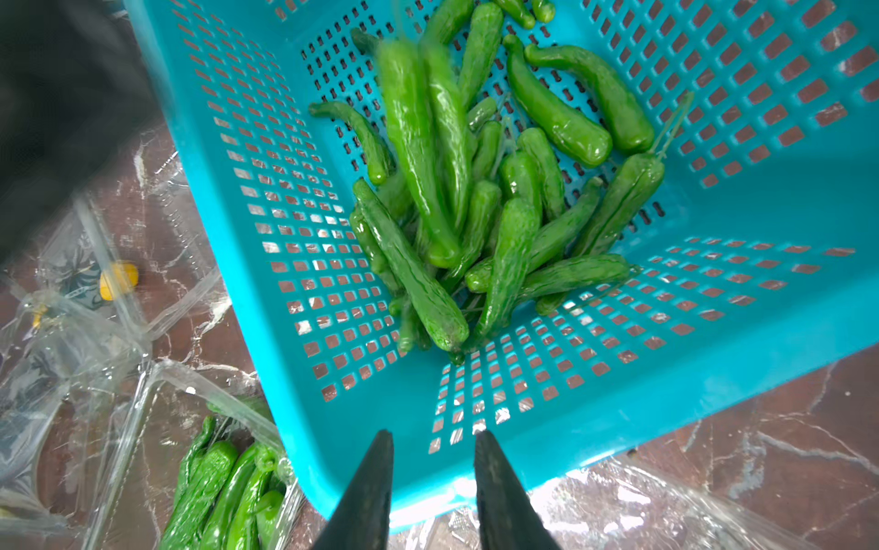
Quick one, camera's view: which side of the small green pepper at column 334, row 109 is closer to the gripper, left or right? right
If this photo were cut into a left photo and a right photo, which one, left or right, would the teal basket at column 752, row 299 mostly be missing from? left
